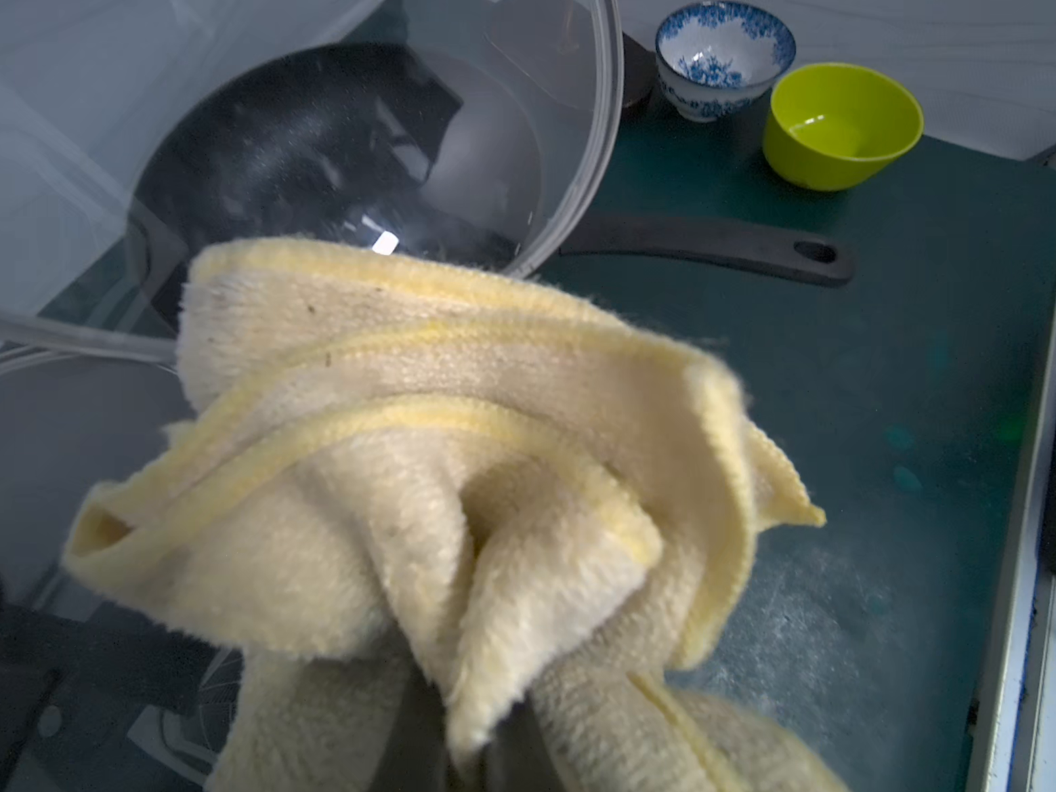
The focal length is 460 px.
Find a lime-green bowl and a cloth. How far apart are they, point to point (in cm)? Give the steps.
Lime-green bowl: at (840, 127), depth ≈ 38.9 cm
Cloth: at (454, 458), depth ≈ 7.4 cm
Difference across the image ≈ 39.5 cm
Depth difference = 38.9 - 7.4 = 31.5 cm
Total distance = √(difference across the image² + depth difference²) = √(39.5² + 31.5²) = 50.5 cm
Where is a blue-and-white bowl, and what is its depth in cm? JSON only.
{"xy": [725, 56], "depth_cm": 41.5}
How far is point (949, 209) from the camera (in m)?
0.377
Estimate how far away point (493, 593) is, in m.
0.069
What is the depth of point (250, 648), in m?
0.074
